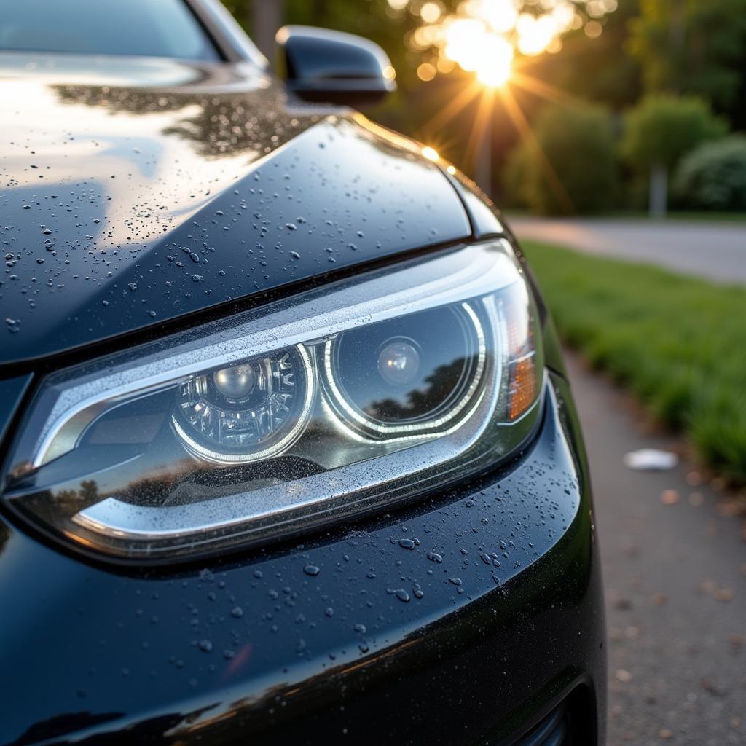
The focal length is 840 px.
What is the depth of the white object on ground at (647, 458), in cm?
348.8
